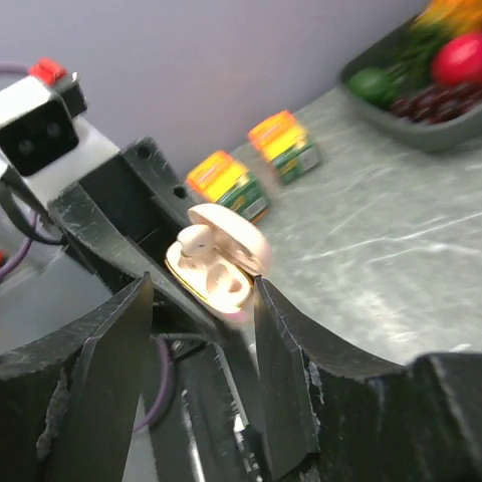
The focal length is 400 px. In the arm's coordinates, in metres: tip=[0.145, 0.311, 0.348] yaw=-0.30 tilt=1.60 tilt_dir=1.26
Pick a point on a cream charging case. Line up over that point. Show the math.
Cream charging case: pixel (220, 283)
Going straight down, the gripper lands at: (369, 467)
Gap right in the image ≈ -0.006 m
Gap up in the image ≈ 0.022 m
Image right, in the arm's axes = (cos(yaw), sin(yaw)) = (cos(-0.30), sin(-0.30)) = (0.955, -0.296)
Image up, in the arm's axes = (-sin(yaw), cos(yaw)) = (0.296, 0.955)
Move = gap right * image right + gap up * image up = -0.006 * (0.955, -0.296) + 0.022 * (0.296, 0.955) = (0.001, 0.023) m
Goal = tip + move = (0.145, 0.311) + (0.001, 0.023) = (0.146, 0.334) m
Length of the move = sqrt(0.001^2 + 0.023^2) = 0.023 m
Lined up already (within 0.02 m)? 0.023 >= 0.02, so no
